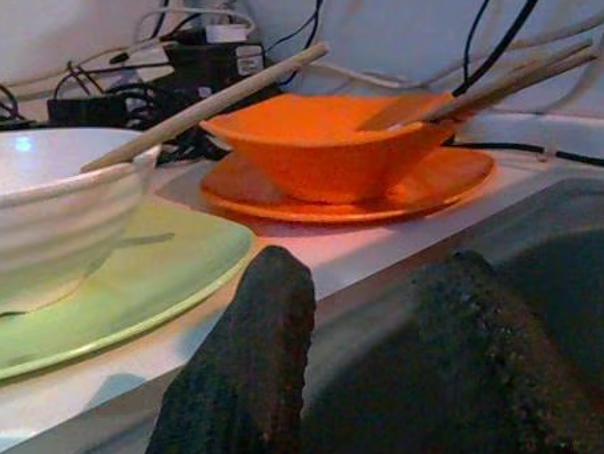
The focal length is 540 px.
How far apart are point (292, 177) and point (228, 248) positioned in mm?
81

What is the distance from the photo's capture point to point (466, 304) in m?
0.081

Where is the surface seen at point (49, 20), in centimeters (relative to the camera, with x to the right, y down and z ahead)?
(-32.4, -26.6, 70.8)

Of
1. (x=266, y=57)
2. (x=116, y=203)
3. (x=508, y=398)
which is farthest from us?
(x=266, y=57)

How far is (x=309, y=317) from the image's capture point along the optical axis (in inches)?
3.58

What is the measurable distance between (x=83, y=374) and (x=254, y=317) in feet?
0.492

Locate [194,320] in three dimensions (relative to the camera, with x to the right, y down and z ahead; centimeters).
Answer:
(-4.5, 4.0, 23.1)

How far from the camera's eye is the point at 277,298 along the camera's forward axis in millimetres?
83

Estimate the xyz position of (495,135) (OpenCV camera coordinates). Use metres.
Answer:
(0.175, -0.083, 0.473)

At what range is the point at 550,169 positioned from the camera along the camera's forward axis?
0.410 m

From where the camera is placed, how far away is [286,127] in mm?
435

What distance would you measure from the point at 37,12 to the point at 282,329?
0.761m

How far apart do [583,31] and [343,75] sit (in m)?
0.261

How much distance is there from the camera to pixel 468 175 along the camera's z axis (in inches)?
14.53

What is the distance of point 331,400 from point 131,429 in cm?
6.9

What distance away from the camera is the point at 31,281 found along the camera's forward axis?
0.763ft

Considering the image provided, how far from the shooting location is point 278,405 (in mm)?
66

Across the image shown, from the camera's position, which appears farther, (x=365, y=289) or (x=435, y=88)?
(x=435, y=88)

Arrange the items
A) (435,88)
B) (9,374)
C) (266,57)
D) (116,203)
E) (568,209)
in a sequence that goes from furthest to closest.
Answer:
(266,57) → (435,88) → (568,209) → (116,203) → (9,374)

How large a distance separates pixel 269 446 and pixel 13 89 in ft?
2.487

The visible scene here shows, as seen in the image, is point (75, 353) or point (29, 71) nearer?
point (75, 353)

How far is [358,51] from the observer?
573 millimetres

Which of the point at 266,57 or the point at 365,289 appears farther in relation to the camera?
the point at 266,57
